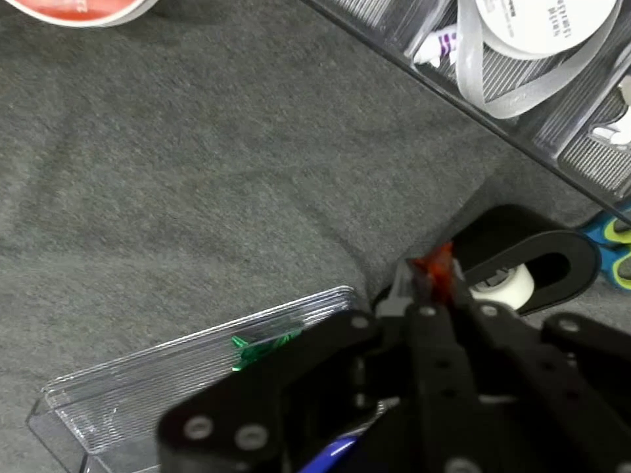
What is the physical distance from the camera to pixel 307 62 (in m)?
0.293

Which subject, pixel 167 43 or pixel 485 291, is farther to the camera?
pixel 485 291

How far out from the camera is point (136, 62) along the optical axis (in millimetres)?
288

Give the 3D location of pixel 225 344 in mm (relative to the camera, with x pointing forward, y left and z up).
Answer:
(379, 69, -84)

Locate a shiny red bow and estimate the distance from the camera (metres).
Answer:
(440, 262), 0.159 metres

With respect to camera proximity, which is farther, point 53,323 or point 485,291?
point 53,323

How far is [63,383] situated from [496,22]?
1.282ft

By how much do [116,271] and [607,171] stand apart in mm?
357

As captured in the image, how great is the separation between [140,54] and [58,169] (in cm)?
9.0

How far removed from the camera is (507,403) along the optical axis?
0.311ft

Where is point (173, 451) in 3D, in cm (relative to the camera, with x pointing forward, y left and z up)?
(8.0, 2.3, -3.5)

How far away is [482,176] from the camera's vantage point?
33.4 cm

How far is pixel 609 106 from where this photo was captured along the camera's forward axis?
0.318 meters

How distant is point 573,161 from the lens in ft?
1.091

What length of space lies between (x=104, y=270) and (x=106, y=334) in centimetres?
5.6

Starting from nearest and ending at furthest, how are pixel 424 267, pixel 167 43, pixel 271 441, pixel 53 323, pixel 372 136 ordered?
pixel 271 441 < pixel 424 267 < pixel 167 43 < pixel 372 136 < pixel 53 323

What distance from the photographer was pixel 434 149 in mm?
323

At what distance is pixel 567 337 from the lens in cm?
11.2
